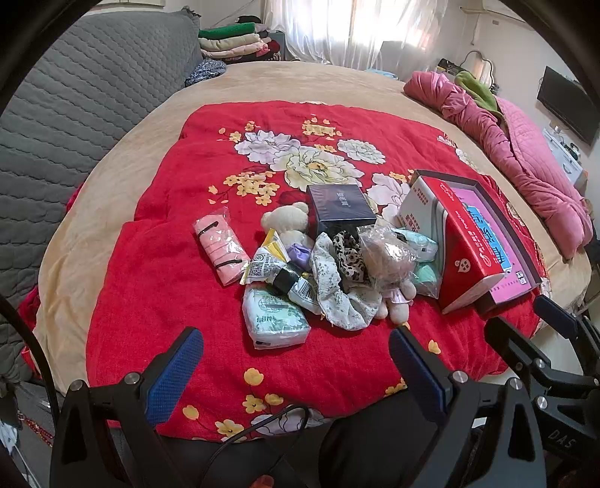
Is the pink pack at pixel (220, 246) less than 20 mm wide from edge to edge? No.
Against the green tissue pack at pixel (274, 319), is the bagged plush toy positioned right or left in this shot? Right.
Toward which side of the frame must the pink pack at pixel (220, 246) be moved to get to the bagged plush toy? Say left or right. Right.
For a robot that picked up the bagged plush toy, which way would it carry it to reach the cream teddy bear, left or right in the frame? Left.
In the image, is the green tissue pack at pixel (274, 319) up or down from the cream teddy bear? Down.
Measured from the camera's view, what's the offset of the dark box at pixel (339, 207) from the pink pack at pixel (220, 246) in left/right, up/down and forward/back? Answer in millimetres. 146 mm to the right, 48 mm up, 1 mm forward.
